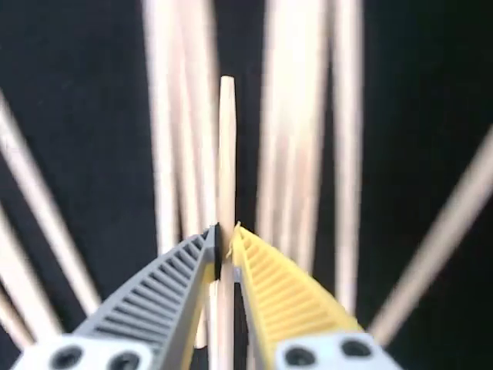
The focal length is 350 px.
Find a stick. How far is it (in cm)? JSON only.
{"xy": [471, 193], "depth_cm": 12.7}
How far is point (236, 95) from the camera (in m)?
0.12
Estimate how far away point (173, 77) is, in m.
0.12
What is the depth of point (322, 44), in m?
0.12
